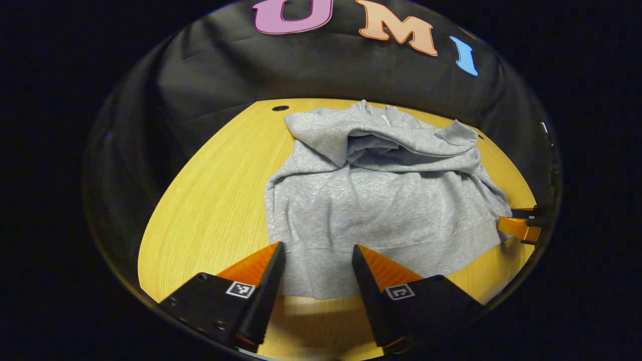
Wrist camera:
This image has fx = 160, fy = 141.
Operator: What is the depth value of the grey sweatshirt @ [380, 201]?
Robot: around 0.186 m
Operator: How far away from the viewer does the spot at [219, 238] sit?
Robot: around 0.151 m
Operator: Compared with the spot at [424, 253], is the spot at [266, 84] closer to the camera? (yes/no)
Robot: no
Operator: Nearer to camera: the spot at [276, 195], or the spot at [240, 117]?
Robot: the spot at [276, 195]
Operator: Depth reading at the spot at [239, 164]?
Robot: around 0.247 m
Operator: Please tell me the depth of the spot at [287, 272] as seen from the camera.
Robot: around 0.126 m
Operator: What's the as-the-crow-flies distance from the spot at [219, 238] to the grey sweatshirt @ [380, 201]?
Robot: around 0.201 m
